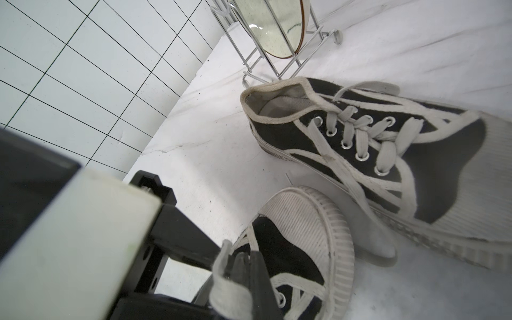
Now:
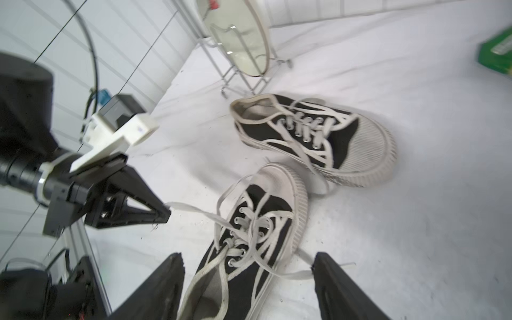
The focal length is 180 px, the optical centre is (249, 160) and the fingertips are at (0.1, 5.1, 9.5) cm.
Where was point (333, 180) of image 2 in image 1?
[412, 237]
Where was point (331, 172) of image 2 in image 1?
[412, 225]
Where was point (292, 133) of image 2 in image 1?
[335, 142]
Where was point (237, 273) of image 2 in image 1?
out of view
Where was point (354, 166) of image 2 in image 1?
[475, 226]
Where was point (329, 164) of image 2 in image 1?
[408, 211]
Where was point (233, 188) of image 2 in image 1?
[241, 211]
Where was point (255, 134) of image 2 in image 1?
[273, 139]
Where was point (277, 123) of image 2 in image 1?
[310, 123]
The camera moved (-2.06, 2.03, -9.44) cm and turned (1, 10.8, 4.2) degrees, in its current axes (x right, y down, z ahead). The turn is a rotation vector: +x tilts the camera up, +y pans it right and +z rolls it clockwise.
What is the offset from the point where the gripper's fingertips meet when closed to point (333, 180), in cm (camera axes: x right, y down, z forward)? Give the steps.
Same point in image 1: (412, 237)
Lens distortion: small
Corrected for the turn = (412, 237) rotated by (-1, -10.8, -4.2) degrees = (364, 221)
Disparity in y = 221 - 180 = 41 px
Pixels from centre = 221 - 160 = 61 px
Depth = (focal length · move down - pixels from centre · move ahead) / disparity = (180 · 2.03 - 61 · (-9.44)) / 41 = (365.4 - (-575.84)) / 41 = 941.24 / 41 = 23.0 cm
Right of the camera ≈ 10.9 cm
Down from the camera ≈ 2.4 cm
From the fingertips = (right, down, depth) - fingertips = (10.9, 2.4, 23.0) - (0.1, 5.1, 9.5) = (10.8, -2.7, 13.5) cm
Would closing now pinch that exact spot? no
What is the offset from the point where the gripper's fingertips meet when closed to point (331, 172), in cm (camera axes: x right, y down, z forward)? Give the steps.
Same point in image 1: (412, 225)
Lens distortion: small
Corrected for the turn = (412, 225) rotated by (-1, -10.8, -4.2) degrees = (363, 210)
Disparity in y = 210 - 172 = 38 px
Pixels from centre = 210 - 160 = 50 px
Depth = (focal length · move down - pixels from centre · move ahead) / disparity = (180 · 2.03 - 50 · (-9.44)) / 38 = (365.4 - (-472)) / 38 = 837.4 / 38 = 22.0 cm
Right of the camera ≈ 10.2 cm
Down from the camera ≈ 1.4 cm
From the fingertips = (right, down, depth) - fingertips = (10.2, 1.4, 22.0) - (0.1, 5.1, 9.5) = (10.1, -3.7, 12.5) cm
Would closing now pinch that exact spot? no
